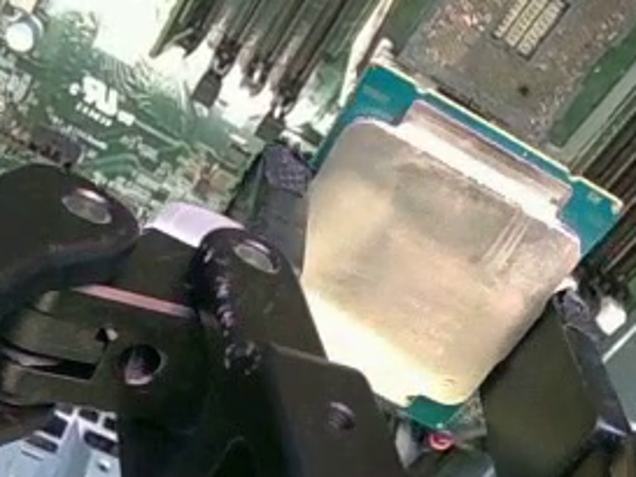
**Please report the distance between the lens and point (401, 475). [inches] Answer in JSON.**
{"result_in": 3.2}

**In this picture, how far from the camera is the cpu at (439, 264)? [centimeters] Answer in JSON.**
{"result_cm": 14.2}

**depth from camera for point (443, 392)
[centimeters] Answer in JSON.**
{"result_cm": 15.4}

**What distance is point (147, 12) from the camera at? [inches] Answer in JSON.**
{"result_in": 10.6}

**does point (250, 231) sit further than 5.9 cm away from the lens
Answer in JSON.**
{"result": true}

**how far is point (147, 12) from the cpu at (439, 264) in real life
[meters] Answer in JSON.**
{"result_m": 0.159}

